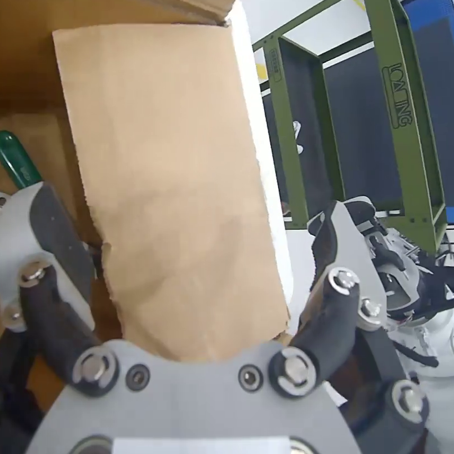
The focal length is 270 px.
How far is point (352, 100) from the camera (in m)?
1.21
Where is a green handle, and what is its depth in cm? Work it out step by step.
Position in the image: (14, 165)
Edge pixels: (2, 166), (26, 151)
Span in the image = √((26 − 2)² + (166 − 151)²) = 28 px
Actual span ≈ 2.2 cm
Depth = focal length × actual span ÷ span in the image = 270 × 2.2 ÷ 28 = 21.2 cm
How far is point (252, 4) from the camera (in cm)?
170.6
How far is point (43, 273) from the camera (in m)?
0.08
